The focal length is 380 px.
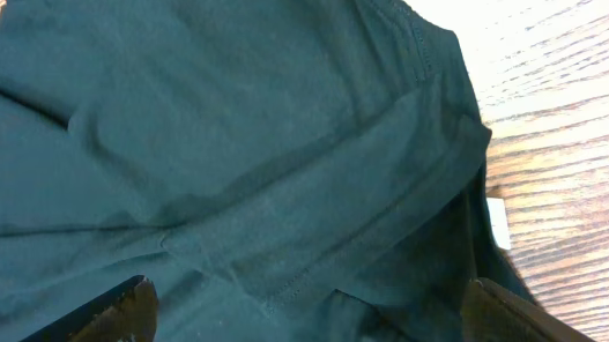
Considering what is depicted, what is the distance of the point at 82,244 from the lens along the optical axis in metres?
0.275

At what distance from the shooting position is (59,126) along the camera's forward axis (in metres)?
0.271

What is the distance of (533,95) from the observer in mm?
174

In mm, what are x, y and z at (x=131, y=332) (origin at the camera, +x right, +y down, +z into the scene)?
(-38, 36, 84)

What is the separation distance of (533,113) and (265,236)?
156 mm

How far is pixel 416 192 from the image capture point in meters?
0.194

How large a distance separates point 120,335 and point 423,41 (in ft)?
0.575

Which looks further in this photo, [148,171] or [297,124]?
[148,171]

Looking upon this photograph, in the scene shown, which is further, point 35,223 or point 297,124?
point 35,223

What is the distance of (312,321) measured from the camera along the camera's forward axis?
221 mm

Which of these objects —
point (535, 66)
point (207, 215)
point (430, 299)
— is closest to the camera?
point (535, 66)

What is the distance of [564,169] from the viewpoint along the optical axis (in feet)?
0.572

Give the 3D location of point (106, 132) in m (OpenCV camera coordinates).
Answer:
(-0.136, -0.027, 0.258)

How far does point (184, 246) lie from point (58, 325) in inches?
6.96

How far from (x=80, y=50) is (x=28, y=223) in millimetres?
145

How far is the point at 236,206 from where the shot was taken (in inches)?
9.04

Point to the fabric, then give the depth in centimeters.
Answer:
[232,127], 22.5 centimeters

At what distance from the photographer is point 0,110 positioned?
287mm

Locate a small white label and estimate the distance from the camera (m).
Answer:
[499, 222], 0.187 m
